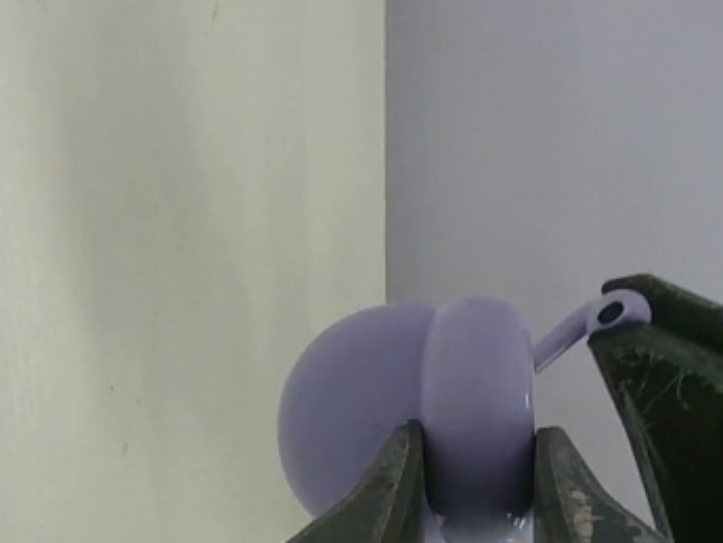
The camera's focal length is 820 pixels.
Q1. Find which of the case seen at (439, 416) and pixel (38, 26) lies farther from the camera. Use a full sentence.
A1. Ranking the case seen at (439, 416) and pixel (38, 26) by depth, the farther comes out as pixel (38, 26).

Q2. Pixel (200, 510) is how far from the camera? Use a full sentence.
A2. Measured from the camera, pixel (200, 510) is 37.6 centimeters away.

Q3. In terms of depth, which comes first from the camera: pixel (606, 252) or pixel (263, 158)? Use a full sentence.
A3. Comparing how far pixel (606, 252) and pixel (263, 158) are from the camera, the nearer is pixel (263, 158).

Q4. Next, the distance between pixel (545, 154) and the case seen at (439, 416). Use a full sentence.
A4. As the crow flies, pixel (545, 154) to the case seen at (439, 416) is 67.1 centimeters.

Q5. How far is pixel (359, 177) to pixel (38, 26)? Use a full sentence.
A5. The segment joining pixel (359, 177) and pixel (38, 26) has a length of 40.7 centimeters.

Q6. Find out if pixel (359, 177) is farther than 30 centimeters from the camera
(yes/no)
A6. yes

